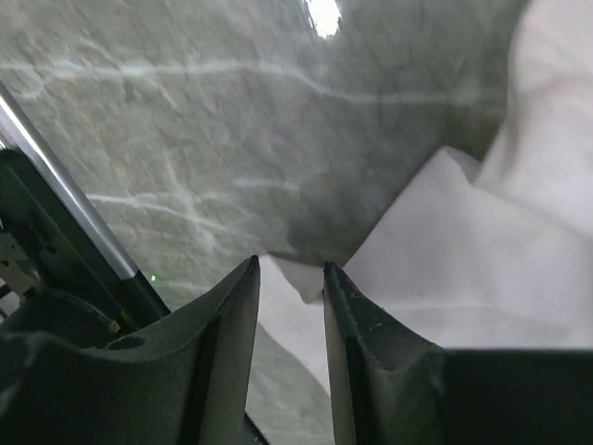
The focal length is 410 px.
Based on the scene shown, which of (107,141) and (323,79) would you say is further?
(107,141)

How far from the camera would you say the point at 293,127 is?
14.4 cm

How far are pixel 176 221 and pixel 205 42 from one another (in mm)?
81

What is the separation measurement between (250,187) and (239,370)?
78mm

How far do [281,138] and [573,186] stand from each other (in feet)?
0.314

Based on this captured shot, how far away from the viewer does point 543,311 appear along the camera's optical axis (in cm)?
15.2

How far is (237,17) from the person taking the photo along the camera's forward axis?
12.8cm

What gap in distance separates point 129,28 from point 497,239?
0.483ft

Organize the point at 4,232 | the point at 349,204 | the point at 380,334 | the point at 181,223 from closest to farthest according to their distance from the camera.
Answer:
1. the point at 380,334
2. the point at 349,204
3. the point at 181,223
4. the point at 4,232

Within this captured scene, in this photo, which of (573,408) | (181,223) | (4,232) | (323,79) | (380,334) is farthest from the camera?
(4,232)

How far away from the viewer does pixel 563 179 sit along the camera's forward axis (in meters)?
0.122

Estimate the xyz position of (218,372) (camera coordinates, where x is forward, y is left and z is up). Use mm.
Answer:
(81, 15, -30)

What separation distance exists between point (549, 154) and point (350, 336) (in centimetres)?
8.8

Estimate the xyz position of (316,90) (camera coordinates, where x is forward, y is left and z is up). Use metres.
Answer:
(0.134, -0.007, 0.044)

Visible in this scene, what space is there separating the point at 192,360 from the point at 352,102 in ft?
0.319

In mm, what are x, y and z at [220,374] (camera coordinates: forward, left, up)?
(83, 15, -31)

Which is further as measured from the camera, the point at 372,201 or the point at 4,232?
the point at 4,232

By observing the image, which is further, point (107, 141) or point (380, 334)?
point (107, 141)

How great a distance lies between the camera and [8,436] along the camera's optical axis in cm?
3.1

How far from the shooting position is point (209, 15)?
0.130 meters

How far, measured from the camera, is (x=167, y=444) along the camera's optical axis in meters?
0.061

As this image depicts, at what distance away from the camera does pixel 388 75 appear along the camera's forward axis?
0.125 metres

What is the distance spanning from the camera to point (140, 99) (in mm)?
155
